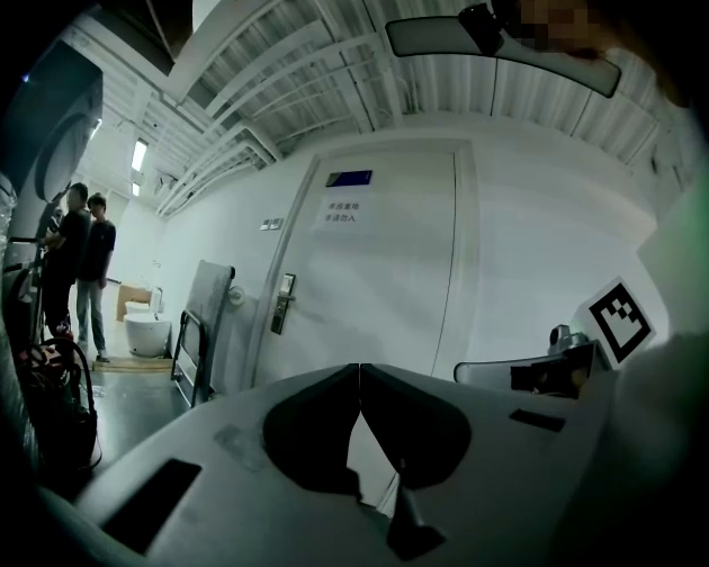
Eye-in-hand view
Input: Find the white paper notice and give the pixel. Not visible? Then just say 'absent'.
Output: (342, 214)
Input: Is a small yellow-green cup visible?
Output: No
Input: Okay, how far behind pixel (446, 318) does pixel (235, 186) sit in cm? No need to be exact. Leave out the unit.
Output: 97
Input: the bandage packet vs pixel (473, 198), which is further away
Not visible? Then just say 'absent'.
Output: absent
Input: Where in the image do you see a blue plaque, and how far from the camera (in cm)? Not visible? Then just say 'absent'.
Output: (350, 178), 92 cm
